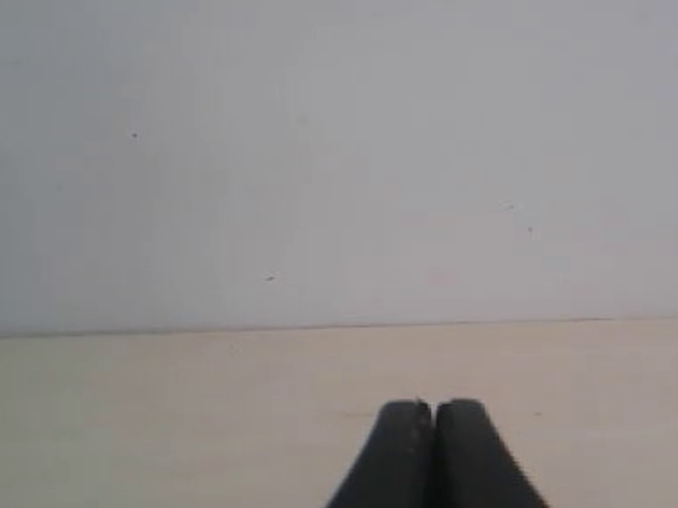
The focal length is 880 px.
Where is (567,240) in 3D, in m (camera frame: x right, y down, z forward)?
(0.186, -0.011, 0.702)

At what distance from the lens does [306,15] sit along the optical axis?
2.115 ft

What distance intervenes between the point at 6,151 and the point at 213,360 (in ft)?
0.738

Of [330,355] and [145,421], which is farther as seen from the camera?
[330,355]

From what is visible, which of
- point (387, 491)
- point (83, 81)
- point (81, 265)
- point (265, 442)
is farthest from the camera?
point (81, 265)

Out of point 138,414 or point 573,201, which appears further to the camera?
point 573,201

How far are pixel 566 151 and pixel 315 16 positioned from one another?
21.7 cm

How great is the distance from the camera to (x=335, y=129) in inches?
26.71

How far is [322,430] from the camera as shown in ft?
1.950

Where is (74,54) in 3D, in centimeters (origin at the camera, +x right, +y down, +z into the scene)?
(-19.3, -14.7, 67.0)

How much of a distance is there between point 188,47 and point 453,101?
20.0 cm

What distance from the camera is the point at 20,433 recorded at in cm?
62.0

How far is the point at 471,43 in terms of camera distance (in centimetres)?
64.4

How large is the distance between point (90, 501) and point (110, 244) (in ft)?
0.809

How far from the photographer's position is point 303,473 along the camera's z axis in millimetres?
550

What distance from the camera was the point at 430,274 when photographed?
0.722 meters

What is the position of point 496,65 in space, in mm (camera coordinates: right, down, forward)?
(118, -142, 648)

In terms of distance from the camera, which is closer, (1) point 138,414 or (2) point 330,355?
(1) point 138,414

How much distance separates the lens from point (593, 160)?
67.3cm

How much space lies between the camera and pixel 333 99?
2.194 feet

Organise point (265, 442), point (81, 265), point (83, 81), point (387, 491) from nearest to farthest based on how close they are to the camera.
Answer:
1. point (387, 491)
2. point (265, 442)
3. point (83, 81)
4. point (81, 265)

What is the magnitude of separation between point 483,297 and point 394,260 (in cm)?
8.2

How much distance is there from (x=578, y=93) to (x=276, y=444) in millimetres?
337
